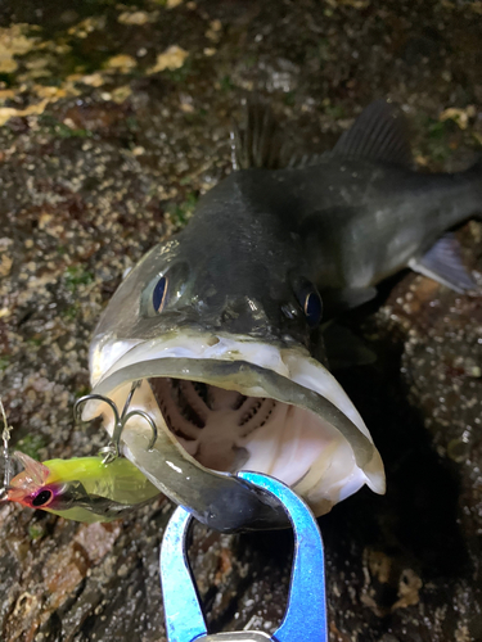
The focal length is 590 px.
[request] How far does the treble hook lie from the point of view of this shot?
[reply] Approx. 196mm
[request] Along the viewing direction, how far away is the fishing lure located at (80, 487)?
[reply] Approx. 194mm
[request] Which one is more in the foreground, the surface at (238, 551) or the surface at (197, 433)?
[reply] The surface at (197, 433)
[request] What's the z-distance of the surface at (214, 319) from the camera?
[reply] Approx. 212mm
